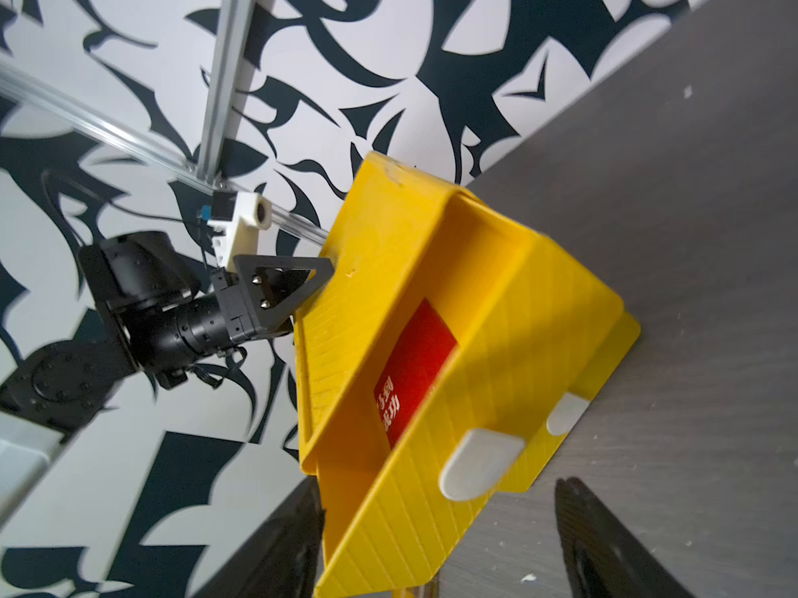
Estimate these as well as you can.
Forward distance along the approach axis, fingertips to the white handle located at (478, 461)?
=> 40 millimeters.
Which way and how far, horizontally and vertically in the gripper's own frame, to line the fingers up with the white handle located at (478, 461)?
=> 12 millimeters to the right, 36 millimeters down.
